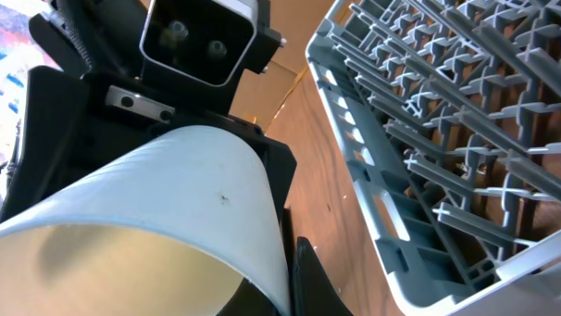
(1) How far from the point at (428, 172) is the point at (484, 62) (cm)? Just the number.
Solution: 15.0
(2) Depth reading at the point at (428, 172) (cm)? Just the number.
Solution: 24.8
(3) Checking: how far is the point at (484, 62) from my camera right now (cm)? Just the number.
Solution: 30.1
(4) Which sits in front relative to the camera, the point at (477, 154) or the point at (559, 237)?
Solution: point at (559, 237)
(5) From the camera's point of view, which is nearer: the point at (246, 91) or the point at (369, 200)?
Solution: point at (369, 200)
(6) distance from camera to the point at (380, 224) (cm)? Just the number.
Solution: 25.1
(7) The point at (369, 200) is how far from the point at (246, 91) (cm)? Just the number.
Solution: 61.5
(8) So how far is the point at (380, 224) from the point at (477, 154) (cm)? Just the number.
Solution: 12.0
